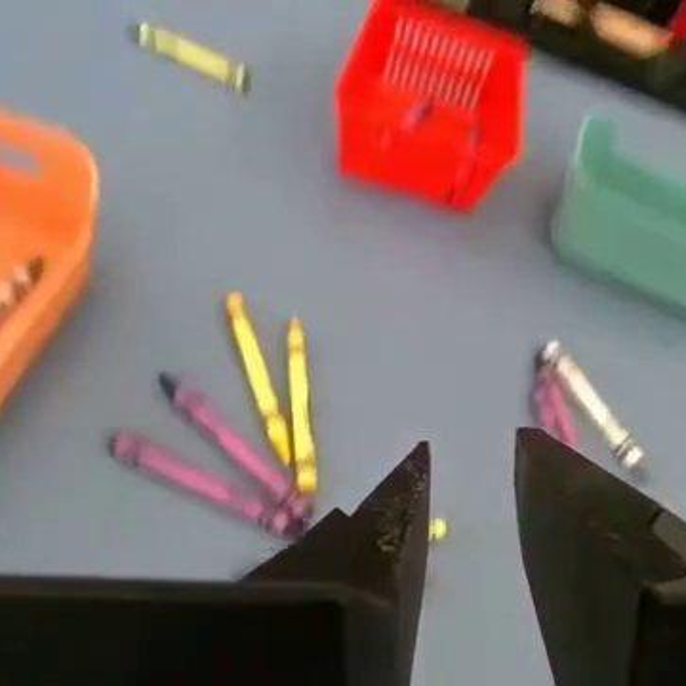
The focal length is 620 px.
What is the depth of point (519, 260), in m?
0.392
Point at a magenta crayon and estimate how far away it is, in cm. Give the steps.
Location: (189, 401)
Opposite edges: (160, 374), (309, 513)
Span in the image = sqrt((309 - 160)^2 + (513 - 374)^2) = 204 px
Actual span ≈ 9.1 cm
Distance = focal length * actual span / span in the image = 620 * 9.1 / 204 = 27.7 cm
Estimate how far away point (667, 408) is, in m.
0.352
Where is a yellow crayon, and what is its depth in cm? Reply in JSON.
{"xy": [235, 307], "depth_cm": 30.2}
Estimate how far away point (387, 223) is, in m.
0.378
